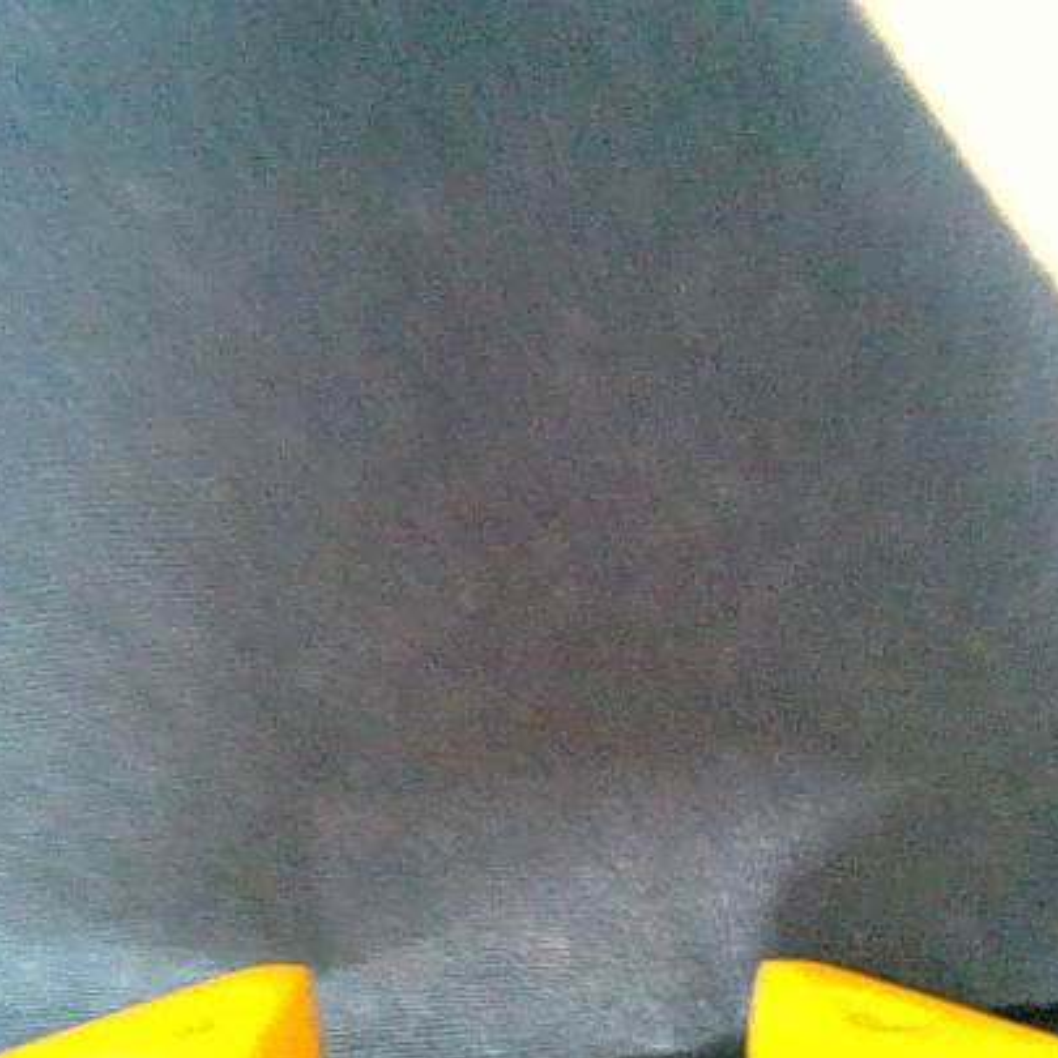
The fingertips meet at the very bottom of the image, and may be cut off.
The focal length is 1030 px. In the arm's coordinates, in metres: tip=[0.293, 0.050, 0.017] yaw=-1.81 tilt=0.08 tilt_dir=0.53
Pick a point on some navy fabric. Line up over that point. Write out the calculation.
Navy fabric: pixel (474, 471)
Spot straight below the gripper: (535, 952)
Offset right in the image ≈ -0.004 m
Offset up in the image ≈ 0.049 m
Image right, in the arm's axes = (cos(yaw), sin(yaw)) = (cos(-1.81), sin(-1.81)) = (-0.237, -0.972)
Image up, in the arm's axes = (-sin(yaw), cos(yaw)) = (0.972, -0.237)
Move = offset right * image right + offset up * image up = -0.004 * (-0.237, -0.972) + 0.049 * (0.972, -0.237) = (0.049, -0.008) m
New position = tip + move = (0.293, 0.050) + (0.049, -0.008) = (0.342, 0.042) m
Distance to move = sqrt(0.049^2 + (-0.008)^2) = 0.050 m
Lined up to begin with (within 0.02 m)? 0.050 >= 0.02, so no
